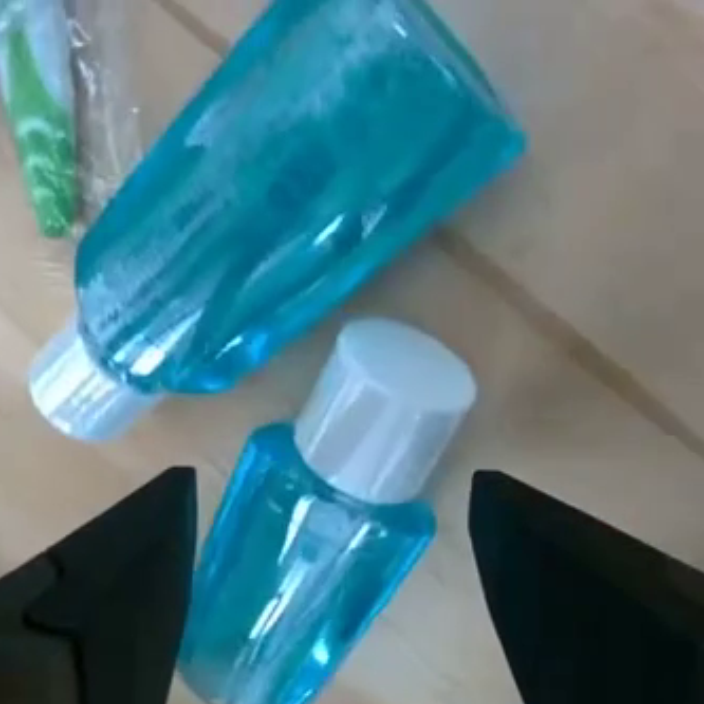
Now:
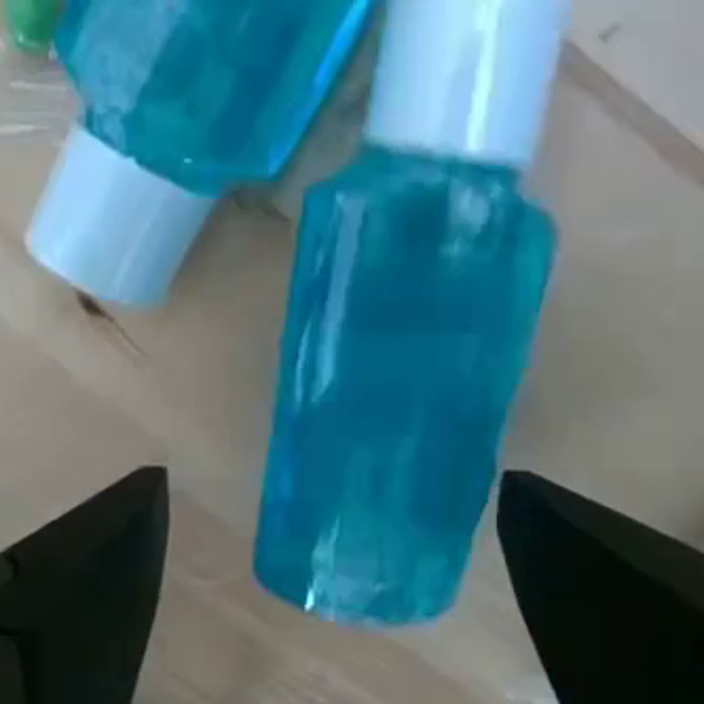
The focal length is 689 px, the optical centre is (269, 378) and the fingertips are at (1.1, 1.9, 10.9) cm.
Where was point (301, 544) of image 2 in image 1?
[220, 661]
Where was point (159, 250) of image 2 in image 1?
[118, 416]
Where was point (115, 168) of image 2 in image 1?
[88, 362]
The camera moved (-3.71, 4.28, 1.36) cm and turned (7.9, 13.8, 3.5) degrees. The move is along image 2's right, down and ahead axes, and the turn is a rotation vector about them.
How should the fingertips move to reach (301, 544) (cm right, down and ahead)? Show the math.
Same point in image 1: (220, 661)
Lens distortion: small
With the camera's turn undone = (220, 661) rotated by (-7.9, -13.8, -3.5) degrees = (60, 805)
Parallax in y = 805 - 544 = 261 px
Pixels from centre = 805 - 378 = 427 px
Depth = (focal length * move down - pixels from centre * move ahead) / parallax = (689 * 4.28 - 427 * 1.36) / 261 = (2948.92 - 580.72) / 261 = 2368.2 / 261 = 9.1 cm
Right of the camera = (x - centre x) * depth / focal length = (301 - 269) * 9.1 / 689 = 0.4 cm
Down from the camera = (y - centre y) * depth / focal length = (544 - 378) * 9.1 / 689 = 2.2 cm
From the fingertips = (right, down, depth) - fingertips = (0.4, 2.2, 9.1) - (1.1, 1.9, 10.9) = (-0.7, 0.3, -1.8) cm
If I closed now, would that point be between the fingertips? yes
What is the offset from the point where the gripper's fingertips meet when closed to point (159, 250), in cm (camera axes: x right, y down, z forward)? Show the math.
Same point in image 1: (118, 416)
Lens distortion: small
With the camera's turn undone = (118, 416) rotated by (-7.9, -13.8, -3.5) degrees = (-68, 537)
Parallax in y = 537 - 250 = 287 px
Pixels from centre = 537 - 378 = 159 px
Depth = (focal length * move down - pixels from centre * move ahead) / parallax = (689 * 4.28 - 159 * 1.36) / 287 = (2948.92 - 216.24) / 287 = 2732.68 / 287 = 9.5 cm
Right of the camera = (x - centre x) * depth / focal length = (159 - 269) * 9.5 / 689 = -1.5 cm
Down from the camera = (y - centre y) * depth / focal length = (250 - 378) * 9.5 / 689 = -1.8 cm
From the fingertips = (right, down, depth) - fingertips = (-1.5, -1.8, 9.5) - (1.1, 1.9, 10.9) = (-2.6, -3.7, -1.4) cm
If I closed now, would that point be between the fingertips? no
